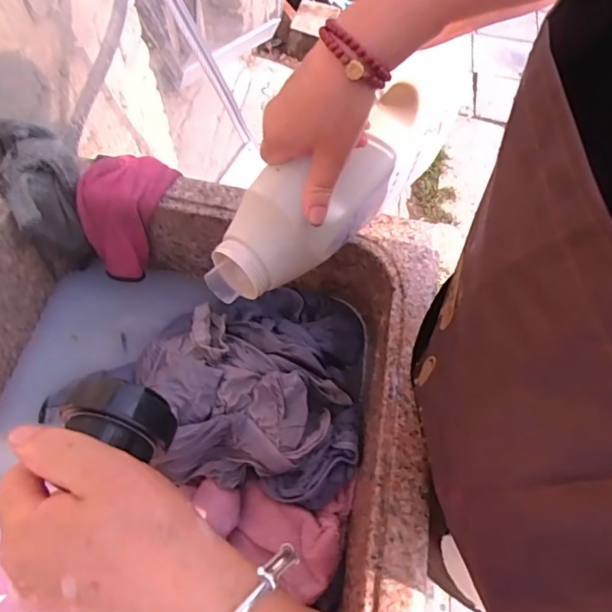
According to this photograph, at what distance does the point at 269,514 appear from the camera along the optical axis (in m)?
0.514

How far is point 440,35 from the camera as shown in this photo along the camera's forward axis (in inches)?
12.72

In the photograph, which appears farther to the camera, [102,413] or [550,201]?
[102,413]

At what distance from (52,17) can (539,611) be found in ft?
2.705

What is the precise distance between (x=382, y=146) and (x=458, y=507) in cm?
31.6

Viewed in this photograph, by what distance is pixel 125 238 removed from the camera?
58.8 centimetres

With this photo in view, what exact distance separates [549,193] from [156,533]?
0.634 ft

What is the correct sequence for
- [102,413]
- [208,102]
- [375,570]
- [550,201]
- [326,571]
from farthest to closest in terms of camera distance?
[208,102] > [326,571] > [375,570] > [102,413] > [550,201]

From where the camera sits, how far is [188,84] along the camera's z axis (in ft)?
5.358

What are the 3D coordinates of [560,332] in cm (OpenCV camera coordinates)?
(7.8, 0.8, 14.6)

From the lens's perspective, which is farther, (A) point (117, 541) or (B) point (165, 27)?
(B) point (165, 27)

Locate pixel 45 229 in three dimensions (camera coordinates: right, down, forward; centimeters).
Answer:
(-31.2, -9.1, 56.9)

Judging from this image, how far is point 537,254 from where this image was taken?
15.3cm

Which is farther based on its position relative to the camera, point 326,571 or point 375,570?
point 326,571

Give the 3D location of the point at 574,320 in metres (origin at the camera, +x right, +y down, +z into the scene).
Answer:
(0.080, 0.004, 0.142)

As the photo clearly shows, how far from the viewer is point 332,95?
1.040 feet

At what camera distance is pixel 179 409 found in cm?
51.0

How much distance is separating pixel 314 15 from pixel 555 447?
1985 mm

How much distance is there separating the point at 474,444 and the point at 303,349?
0.391 metres

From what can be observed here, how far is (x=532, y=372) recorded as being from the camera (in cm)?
15.6

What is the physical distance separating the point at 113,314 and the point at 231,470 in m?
0.287

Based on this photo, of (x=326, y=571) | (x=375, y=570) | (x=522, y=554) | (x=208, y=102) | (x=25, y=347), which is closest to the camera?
(x=522, y=554)

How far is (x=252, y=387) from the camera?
0.544 meters
